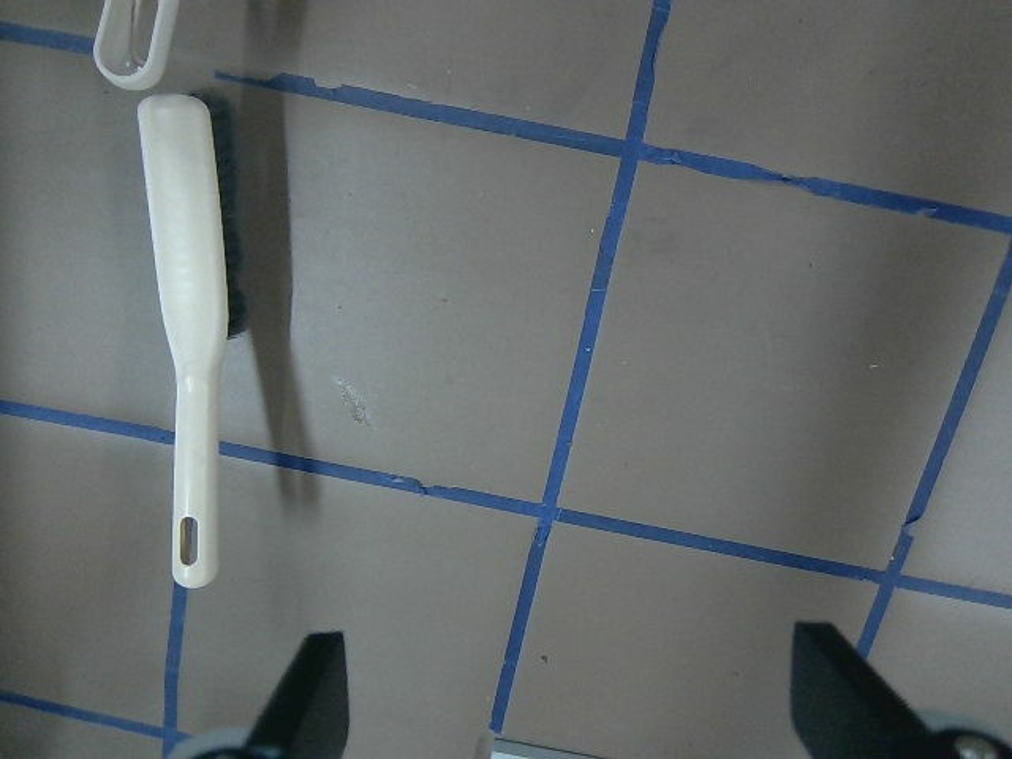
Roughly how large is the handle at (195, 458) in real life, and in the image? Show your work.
Actual size ≈ 13.1 cm
Edge pixels: (195, 375), (195, 587)
Size in the image = 587 − 375 = 212 px
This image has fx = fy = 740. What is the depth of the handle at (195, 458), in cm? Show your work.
Distance = focal length × actual size ÷ size in the image = 740 × 13.1 ÷ 212 = 45.7 cm
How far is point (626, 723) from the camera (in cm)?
54.0
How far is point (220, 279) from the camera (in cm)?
41.8
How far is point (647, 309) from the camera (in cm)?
45.7
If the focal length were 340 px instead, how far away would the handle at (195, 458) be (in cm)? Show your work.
Distance = focal length × actual size ÷ size in the image = 340 × 13.1 ÷ 212 = 21.0 cm
